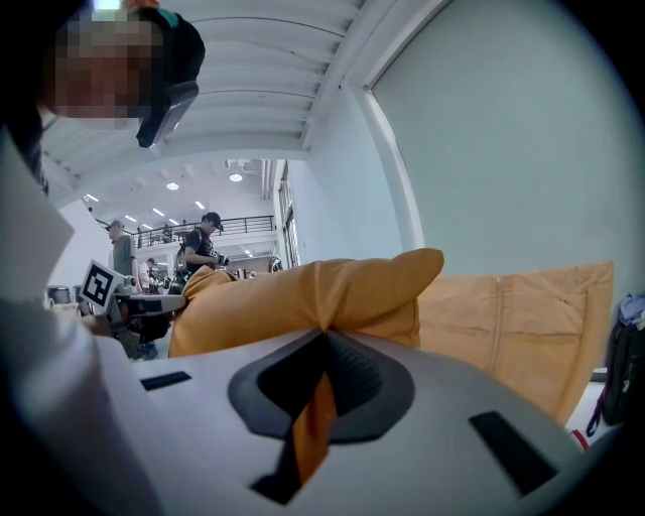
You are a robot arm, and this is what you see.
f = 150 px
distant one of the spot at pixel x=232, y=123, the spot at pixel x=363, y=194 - The spot at pixel x=232, y=123.
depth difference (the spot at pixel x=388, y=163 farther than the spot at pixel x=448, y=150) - 25.2cm.
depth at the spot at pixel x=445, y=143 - 57.9cm.
